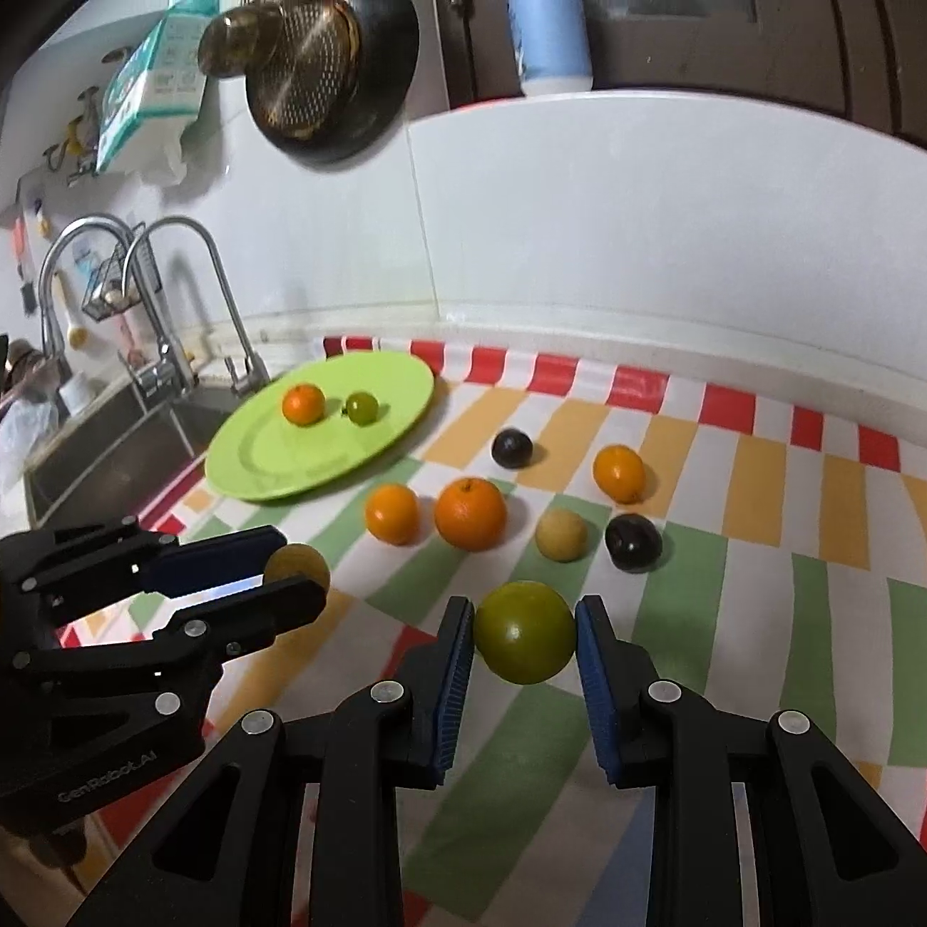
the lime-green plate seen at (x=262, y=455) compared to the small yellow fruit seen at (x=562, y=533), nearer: The small yellow fruit
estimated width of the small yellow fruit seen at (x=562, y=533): 0.03 meters
